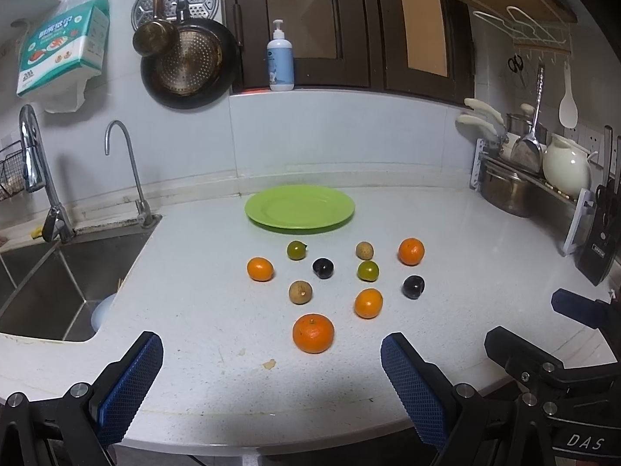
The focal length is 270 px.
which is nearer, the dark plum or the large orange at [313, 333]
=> the large orange
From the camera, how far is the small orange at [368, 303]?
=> ~27.9 cm
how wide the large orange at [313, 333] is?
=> ~4.1 cm
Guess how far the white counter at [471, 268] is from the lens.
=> ~34.8 cm
